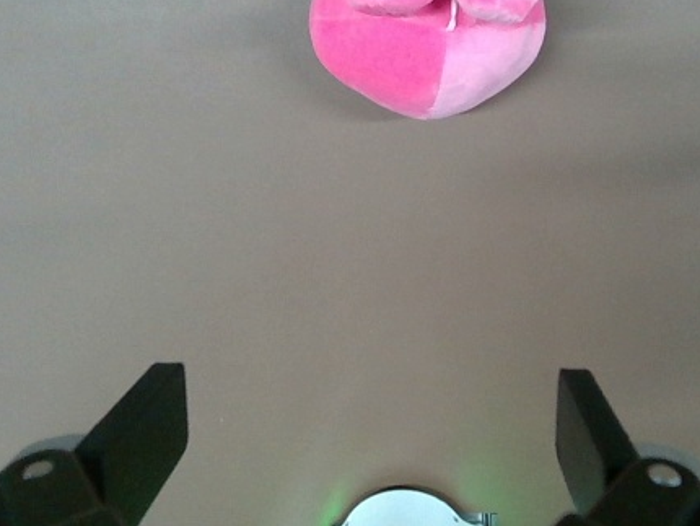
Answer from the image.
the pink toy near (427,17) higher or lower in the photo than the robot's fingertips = higher
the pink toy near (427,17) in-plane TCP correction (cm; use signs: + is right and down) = +2.0, -14.3
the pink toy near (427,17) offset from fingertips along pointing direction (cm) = 28.2
